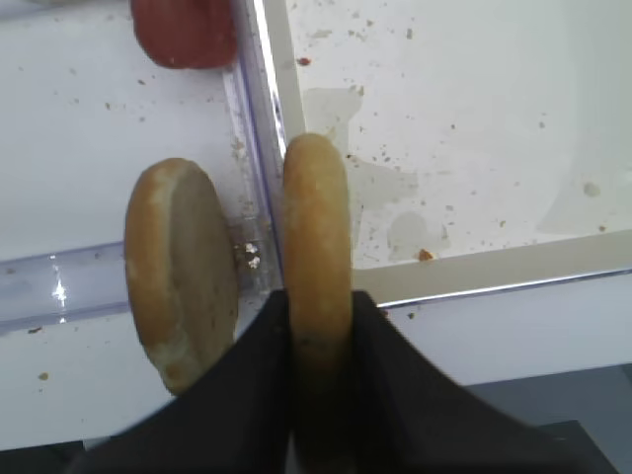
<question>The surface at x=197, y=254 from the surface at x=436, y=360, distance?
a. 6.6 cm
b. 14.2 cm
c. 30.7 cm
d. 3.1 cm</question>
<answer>b. 14.2 cm</answer>
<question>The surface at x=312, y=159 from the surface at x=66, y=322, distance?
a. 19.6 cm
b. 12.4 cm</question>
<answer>a. 19.6 cm</answer>
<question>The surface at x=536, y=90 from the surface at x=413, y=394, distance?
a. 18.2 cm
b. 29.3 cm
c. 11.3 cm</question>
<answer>a. 18.2 cm</answer>
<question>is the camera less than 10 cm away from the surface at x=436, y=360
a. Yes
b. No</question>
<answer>b. No</answer>
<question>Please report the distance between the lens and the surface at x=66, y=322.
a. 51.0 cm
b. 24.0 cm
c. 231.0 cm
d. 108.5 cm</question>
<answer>b. 24.0 cm</answer>
